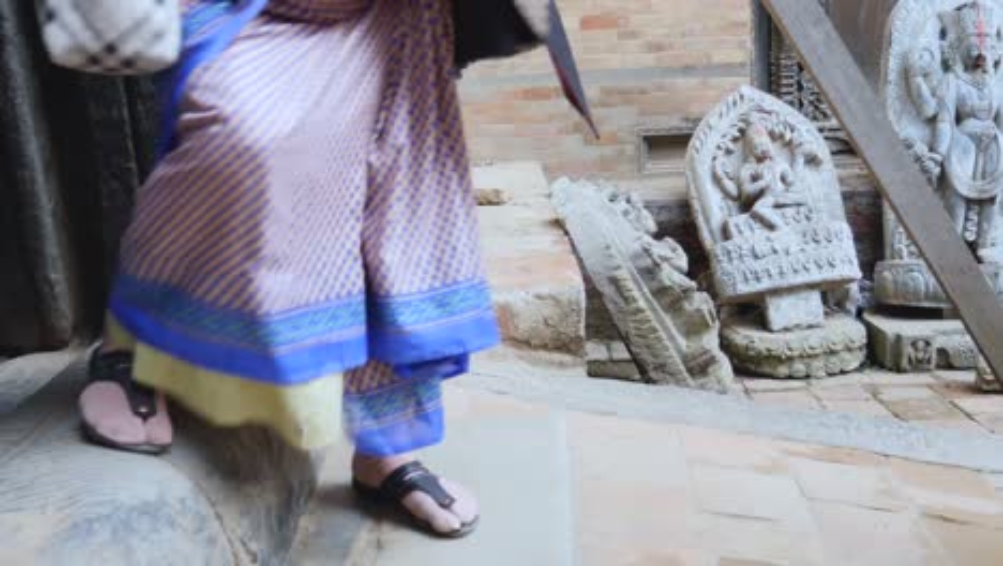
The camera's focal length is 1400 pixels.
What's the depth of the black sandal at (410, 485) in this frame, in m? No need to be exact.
Its depth is about 2.6 m.
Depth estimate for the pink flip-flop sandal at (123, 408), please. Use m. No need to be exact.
I'd estimate 2.2 m.
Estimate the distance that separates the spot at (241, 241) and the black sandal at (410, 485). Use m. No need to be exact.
The distance is about 0.7 m.
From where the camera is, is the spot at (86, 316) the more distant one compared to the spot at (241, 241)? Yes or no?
yes
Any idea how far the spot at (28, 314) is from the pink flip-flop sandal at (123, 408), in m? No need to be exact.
Close to 0.3 m.
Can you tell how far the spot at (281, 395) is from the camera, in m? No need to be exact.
2.1 m.
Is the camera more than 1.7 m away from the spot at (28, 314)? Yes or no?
yes
